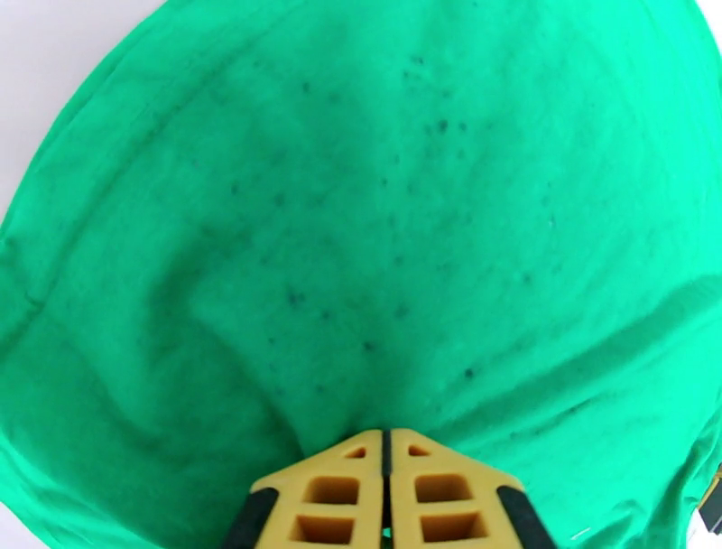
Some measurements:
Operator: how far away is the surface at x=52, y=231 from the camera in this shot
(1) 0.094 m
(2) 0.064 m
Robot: (2) 0.064 m
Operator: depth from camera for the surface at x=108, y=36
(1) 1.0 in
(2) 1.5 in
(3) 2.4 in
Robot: (3) 2.4 in
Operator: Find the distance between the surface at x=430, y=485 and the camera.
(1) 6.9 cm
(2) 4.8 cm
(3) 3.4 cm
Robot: (1) 6.9 cm
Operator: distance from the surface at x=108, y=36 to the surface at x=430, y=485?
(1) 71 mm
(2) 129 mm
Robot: (2) 129 mm
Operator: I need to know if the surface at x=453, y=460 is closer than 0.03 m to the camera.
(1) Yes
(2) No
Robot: (2) No
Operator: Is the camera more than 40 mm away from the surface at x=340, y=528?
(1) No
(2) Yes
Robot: (2) Yes
